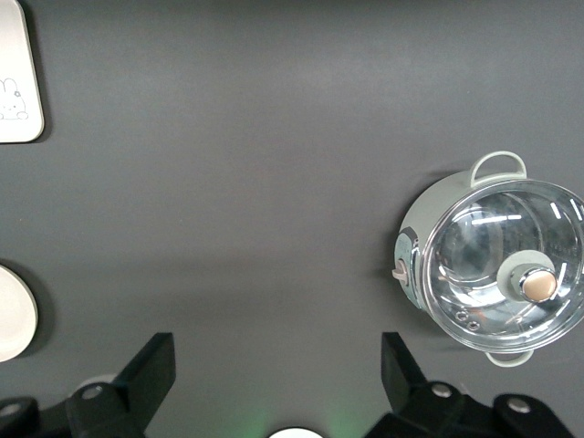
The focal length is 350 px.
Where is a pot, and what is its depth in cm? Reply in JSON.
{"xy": [489, 244], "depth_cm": 53.8}
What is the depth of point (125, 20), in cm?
53.4
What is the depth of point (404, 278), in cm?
51.1
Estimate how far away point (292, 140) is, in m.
0.56
